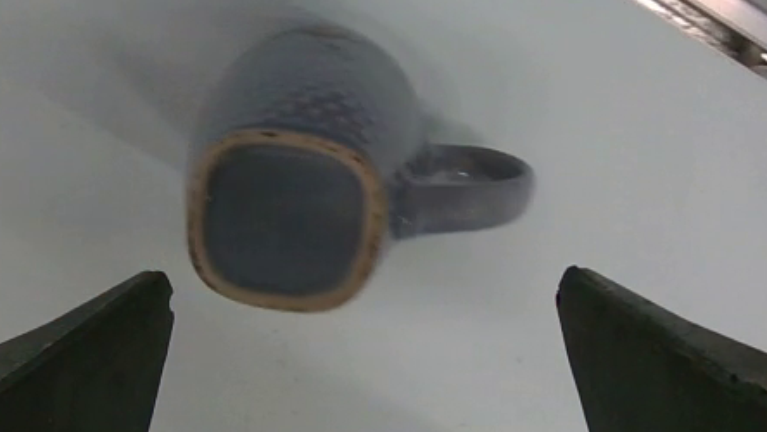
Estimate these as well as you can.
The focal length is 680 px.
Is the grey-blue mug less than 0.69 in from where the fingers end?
No
